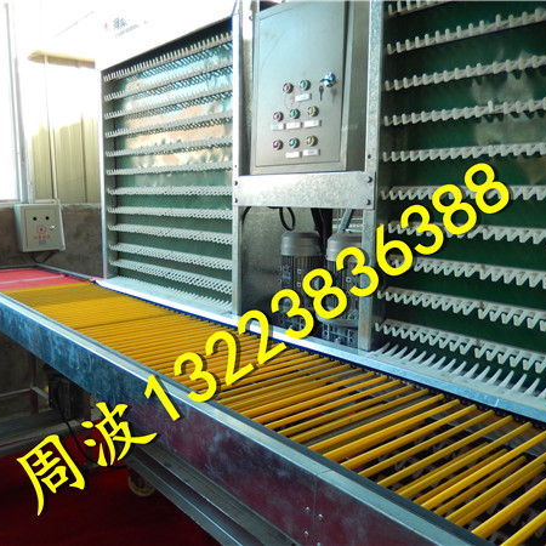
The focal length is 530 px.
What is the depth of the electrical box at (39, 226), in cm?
297.0
